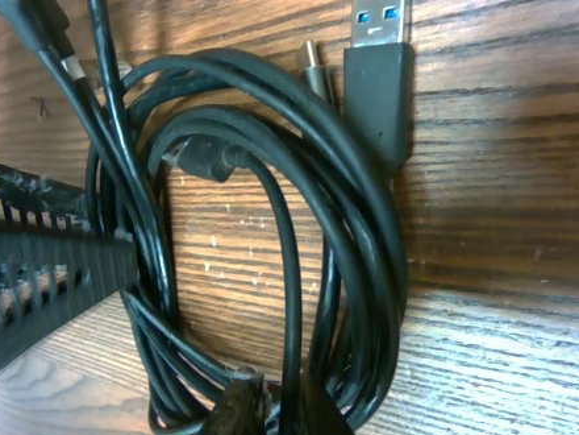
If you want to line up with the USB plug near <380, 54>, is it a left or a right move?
Should be right.
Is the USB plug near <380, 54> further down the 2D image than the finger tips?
No.
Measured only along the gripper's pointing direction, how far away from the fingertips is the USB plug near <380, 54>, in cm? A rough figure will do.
3 centimeters in the pointing direction.
